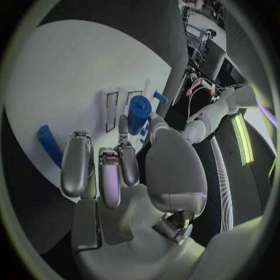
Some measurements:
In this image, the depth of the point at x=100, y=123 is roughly 4.7 inches.
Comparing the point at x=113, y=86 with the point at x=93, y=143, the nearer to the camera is the point at x=113, y=86.
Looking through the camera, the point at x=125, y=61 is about 3.6 inches away.
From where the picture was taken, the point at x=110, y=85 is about 3.8 inches away.
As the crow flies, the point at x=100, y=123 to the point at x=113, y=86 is 2.0 inches.
